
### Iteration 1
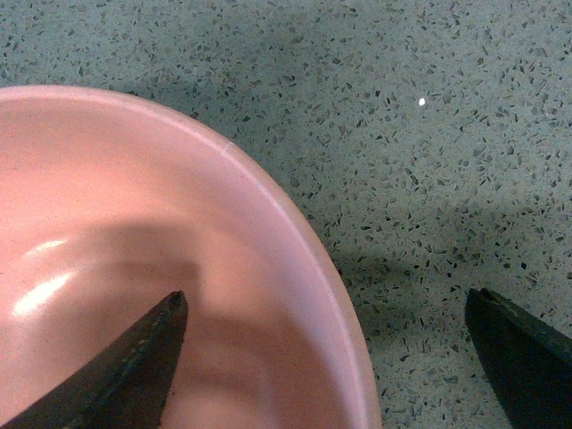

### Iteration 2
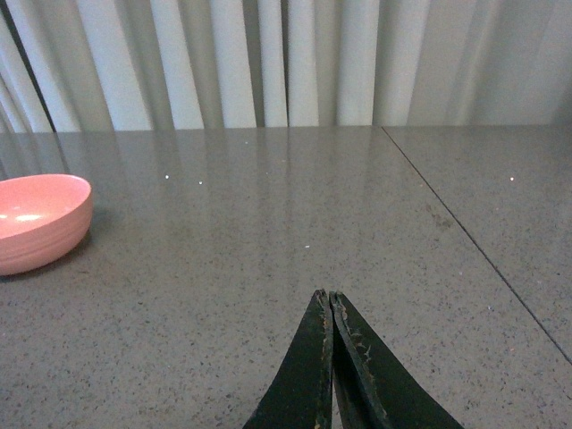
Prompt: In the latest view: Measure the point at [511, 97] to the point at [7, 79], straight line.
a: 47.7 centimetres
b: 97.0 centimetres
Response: b

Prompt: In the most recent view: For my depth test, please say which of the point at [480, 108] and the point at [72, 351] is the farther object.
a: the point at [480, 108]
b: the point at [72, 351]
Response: a

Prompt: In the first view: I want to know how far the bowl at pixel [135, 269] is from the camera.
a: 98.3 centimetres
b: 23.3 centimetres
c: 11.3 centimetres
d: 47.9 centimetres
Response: c

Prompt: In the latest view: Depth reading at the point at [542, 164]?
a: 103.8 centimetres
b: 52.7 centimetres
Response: b

